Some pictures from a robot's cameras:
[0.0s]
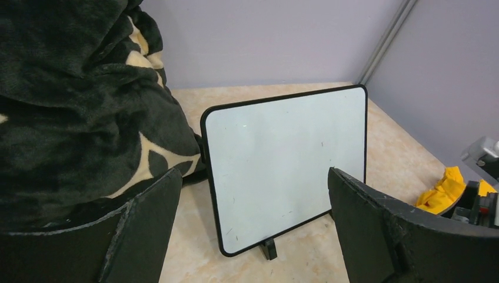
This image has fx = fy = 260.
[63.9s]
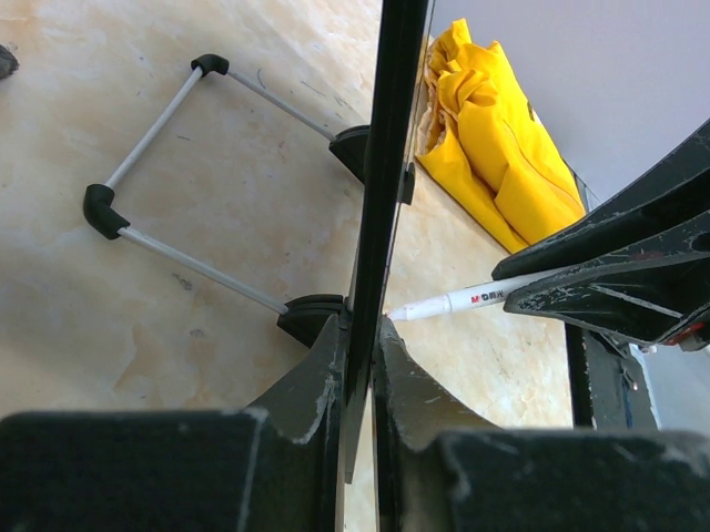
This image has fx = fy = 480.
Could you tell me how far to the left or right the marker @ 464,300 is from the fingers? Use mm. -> 47 mm to the right.
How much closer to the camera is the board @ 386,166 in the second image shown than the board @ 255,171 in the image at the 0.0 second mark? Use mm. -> 269 mm.
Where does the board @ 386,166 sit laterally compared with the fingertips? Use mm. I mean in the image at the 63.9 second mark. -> 5 mm to the right.
